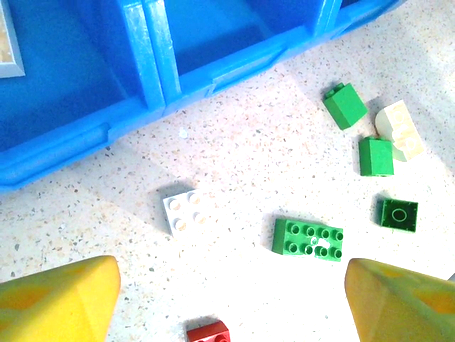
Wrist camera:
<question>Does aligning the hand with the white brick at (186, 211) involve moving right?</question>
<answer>No.</answer>
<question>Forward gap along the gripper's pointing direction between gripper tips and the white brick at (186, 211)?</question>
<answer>11.1 centimetres.</answer>
